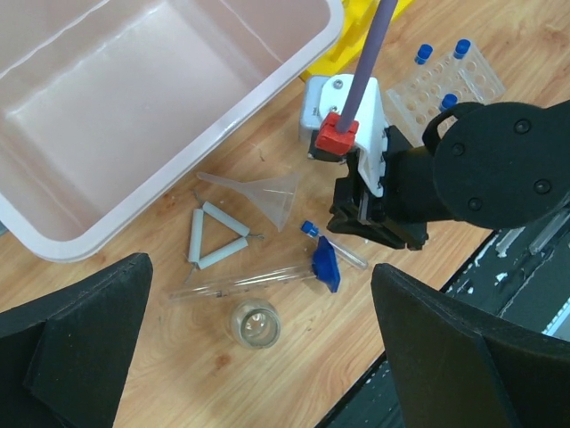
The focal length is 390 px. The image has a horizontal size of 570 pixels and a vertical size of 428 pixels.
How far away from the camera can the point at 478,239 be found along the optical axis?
1.532 feet

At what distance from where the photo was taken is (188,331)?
14.94 inches

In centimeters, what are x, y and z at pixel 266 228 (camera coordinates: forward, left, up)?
(41.2, 2.0, -1.6)

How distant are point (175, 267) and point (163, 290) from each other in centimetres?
2.6

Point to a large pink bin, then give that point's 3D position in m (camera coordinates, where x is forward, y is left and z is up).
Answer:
(100, 98), at (0.389, 0.193, 0.120)

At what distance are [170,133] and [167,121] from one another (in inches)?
0.52

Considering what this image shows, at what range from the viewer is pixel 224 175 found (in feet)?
1.346

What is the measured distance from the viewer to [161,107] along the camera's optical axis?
1.317ft

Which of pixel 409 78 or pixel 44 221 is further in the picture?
pixel 409 78

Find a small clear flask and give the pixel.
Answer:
(255, 322)

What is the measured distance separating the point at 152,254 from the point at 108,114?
0.153m

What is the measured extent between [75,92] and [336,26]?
27.1 cm

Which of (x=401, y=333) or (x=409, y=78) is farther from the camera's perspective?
(x=409, y=78)

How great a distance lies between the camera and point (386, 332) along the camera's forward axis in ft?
0.434

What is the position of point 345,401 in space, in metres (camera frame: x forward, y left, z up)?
(0.409, -0.063, -0.199)

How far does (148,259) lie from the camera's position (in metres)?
0.145

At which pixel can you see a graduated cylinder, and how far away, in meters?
[252, 283], 0.400 meters

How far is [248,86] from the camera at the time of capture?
42.5cm

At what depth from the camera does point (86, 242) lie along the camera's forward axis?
237mm

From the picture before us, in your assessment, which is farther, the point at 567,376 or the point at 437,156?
the point at 437,156

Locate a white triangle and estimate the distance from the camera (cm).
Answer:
(213, 236), 39.7 cm
